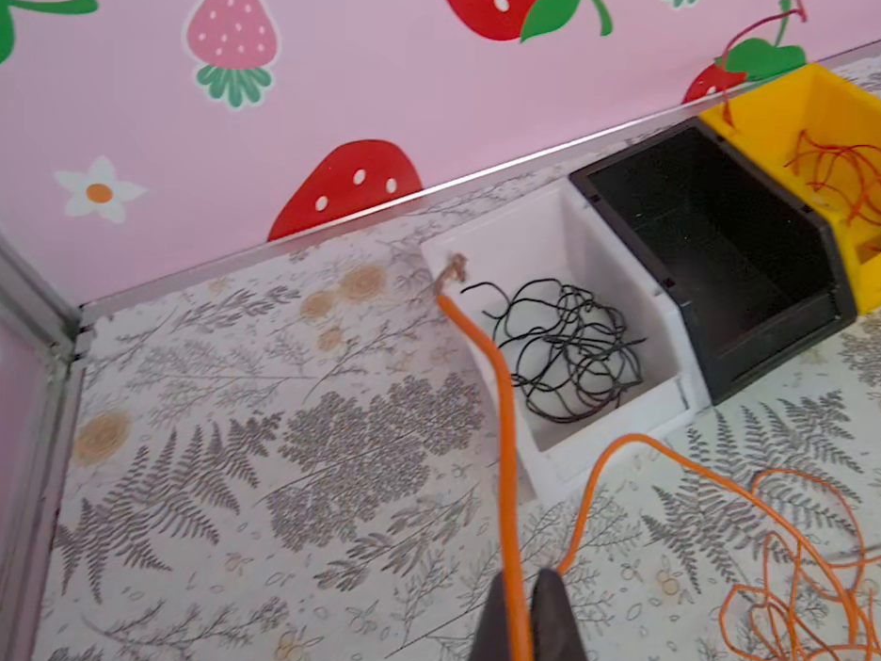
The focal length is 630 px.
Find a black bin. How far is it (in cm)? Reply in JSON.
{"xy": [741, 249], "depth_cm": 50.3}
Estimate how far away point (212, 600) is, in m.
0.385
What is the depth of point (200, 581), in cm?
39.3
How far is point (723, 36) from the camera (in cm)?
64.5
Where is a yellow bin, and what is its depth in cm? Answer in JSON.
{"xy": [810, 104], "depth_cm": 54.4}
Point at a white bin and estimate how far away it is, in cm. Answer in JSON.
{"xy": [540, 238], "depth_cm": 48.4}
